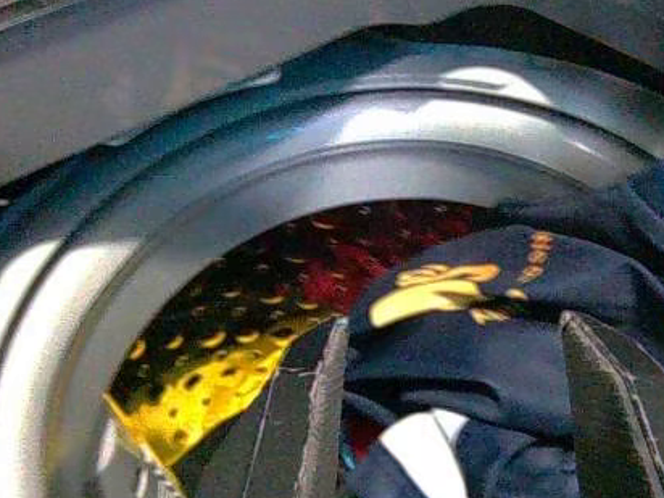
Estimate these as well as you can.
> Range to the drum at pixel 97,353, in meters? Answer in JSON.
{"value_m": 0.382}
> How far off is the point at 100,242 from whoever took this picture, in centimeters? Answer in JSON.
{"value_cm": 37.0}
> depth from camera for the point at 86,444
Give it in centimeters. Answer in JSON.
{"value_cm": 37.7}
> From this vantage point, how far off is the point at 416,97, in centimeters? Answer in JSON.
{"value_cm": 42.9}
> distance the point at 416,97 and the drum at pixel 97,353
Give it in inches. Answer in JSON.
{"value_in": 9.9}
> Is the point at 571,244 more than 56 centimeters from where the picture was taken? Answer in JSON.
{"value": false}
